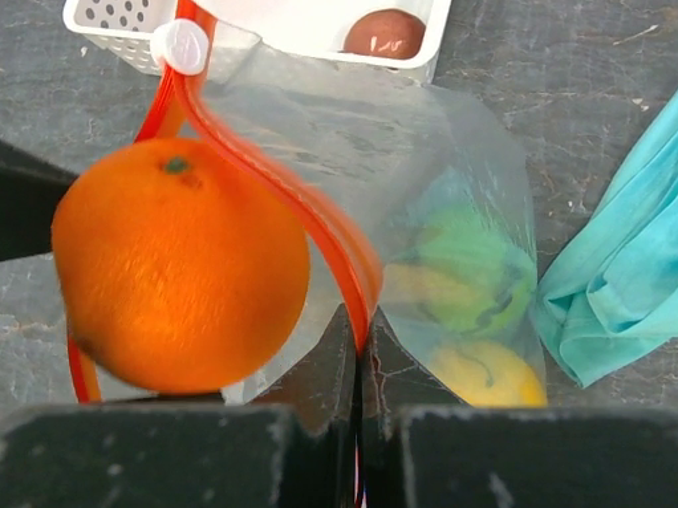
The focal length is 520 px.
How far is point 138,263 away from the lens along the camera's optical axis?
0.419 feet

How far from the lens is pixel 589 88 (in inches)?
14.76

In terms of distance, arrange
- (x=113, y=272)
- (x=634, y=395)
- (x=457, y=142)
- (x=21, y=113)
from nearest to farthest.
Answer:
(x=113, y=272)
(x=634, y=395)
(x=457, y=142)
(x=21, y=113)

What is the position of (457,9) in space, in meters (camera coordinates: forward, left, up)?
(0.414, -0.096, 0.199)

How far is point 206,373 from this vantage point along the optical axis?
0.452ft

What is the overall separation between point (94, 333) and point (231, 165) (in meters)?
0.055

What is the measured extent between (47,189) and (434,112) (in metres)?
0.297

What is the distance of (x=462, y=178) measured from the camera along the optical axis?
0.376 metres

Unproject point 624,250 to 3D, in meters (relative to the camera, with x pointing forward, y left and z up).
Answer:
(0.336, -0.191, 0.003)

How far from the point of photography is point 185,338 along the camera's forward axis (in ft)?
0.428

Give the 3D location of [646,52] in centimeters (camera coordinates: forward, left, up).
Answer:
(36.9, -22.9, 15.0)

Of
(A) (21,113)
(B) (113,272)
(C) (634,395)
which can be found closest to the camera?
(B) (113,272)

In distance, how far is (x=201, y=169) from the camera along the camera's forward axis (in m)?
0.138

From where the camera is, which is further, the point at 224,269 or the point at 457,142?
the point at 457,142

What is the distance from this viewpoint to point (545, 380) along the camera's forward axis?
34.7cm

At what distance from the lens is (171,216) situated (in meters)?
0.130

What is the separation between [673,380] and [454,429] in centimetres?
37.0

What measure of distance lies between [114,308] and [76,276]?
14 mm

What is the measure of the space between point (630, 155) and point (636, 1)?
131 mm

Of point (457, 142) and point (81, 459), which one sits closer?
point (81, 459)

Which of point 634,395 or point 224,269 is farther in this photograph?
point 634,395

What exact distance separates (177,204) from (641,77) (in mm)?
372

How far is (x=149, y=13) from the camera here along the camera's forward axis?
0.476 meters
